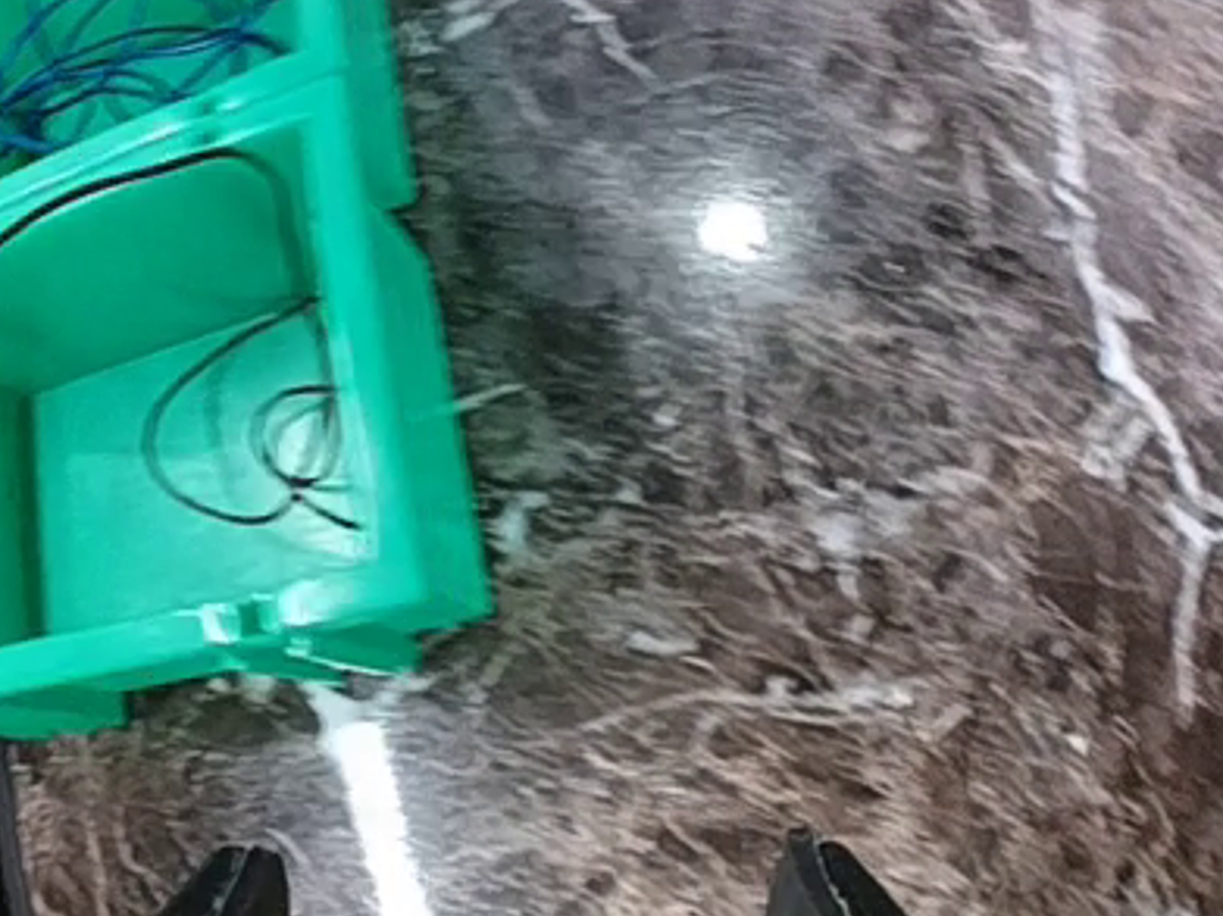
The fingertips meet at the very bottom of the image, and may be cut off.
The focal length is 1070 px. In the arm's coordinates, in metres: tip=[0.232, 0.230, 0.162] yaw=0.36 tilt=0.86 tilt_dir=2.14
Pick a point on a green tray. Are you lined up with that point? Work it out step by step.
Green tray: pixel (64, 586)
Going straight down, the gripper lands at: (686, 823)
Gap right in the picture ≈ -0.179 m
Gap up in the picture ≈ 0.060 m
Picture right, in the arm's axes = (cos(yaw), sin(yaw)) = (cos(0.36), sin(0.36)) = (0.936, 0.352)
Picture up, in the arm's axes = (-sin(yaw), cos(yaw)) = (-0.352, 0.936)
Move = gap right * picture right + gap up * picture up = -0.179 * (0.936, 0.352) + 0.060 * (-0.352, 0.936) = (-0.189, -0.007) m
New position = tip + move = (0.232, 0.230) + (-0.189, -0.007) = (0.043, 0.223) m
Distance to move = sqrt((-0.189)^2 + (-0.007)^2) = 0.189 m
Lined up (within 0.02 m)? 0.189 >= 0.02, so no
